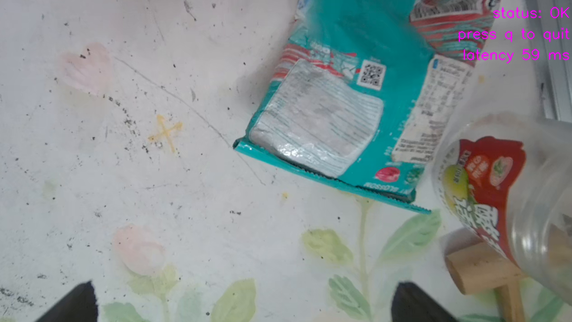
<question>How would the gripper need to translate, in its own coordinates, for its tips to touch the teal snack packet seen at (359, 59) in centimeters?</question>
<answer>6 centimetres to the right, 5 centimetres up, 9 centimetres forward</answer>
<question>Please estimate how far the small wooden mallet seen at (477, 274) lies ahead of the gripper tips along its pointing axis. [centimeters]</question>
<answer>8 centimetres</answer>
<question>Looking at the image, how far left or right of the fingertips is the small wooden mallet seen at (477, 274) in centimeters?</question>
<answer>16 centimetres to the right</answer>
